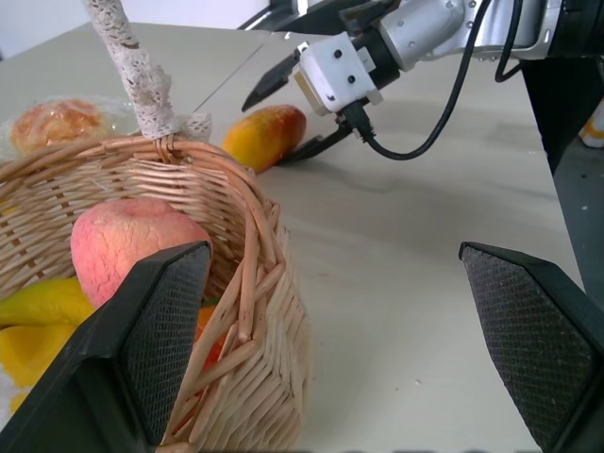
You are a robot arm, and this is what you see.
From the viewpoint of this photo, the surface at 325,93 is 270 millimetres away.
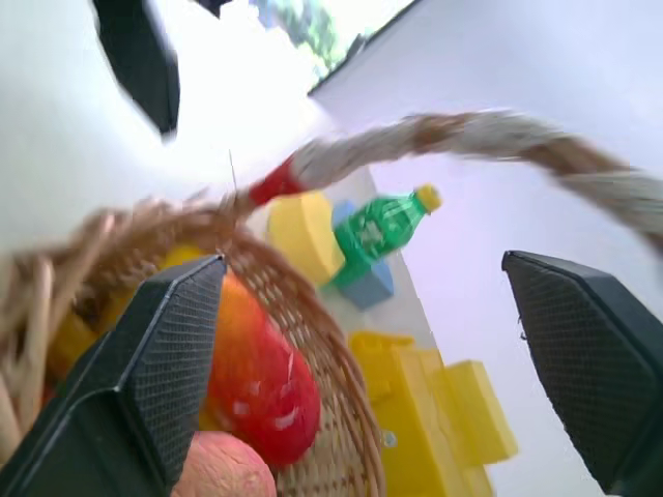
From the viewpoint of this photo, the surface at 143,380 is 60 millimetres away.
